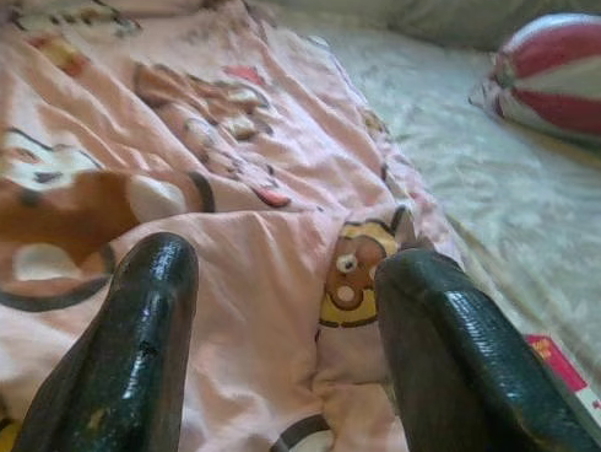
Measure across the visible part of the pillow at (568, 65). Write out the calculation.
Real span ≈ 21.0 cm
Edge pixels: (559, 135), (576, 15)
Span in pixels = sqrt((576 - 559)^2 + (135 - 15)^2) = 121 px
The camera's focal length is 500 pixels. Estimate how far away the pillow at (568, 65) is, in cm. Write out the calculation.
Depth = focal length * real span / span in pixels = 500 * 21.0 / 121 = 86.8 cm
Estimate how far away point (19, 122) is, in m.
0.523
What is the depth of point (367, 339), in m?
0.318
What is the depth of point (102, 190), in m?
0.350
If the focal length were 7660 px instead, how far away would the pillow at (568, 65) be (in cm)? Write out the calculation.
Depth = focal length * real span / span in pixels = 7660 * 21.0 / 121 = 1329.4 cm
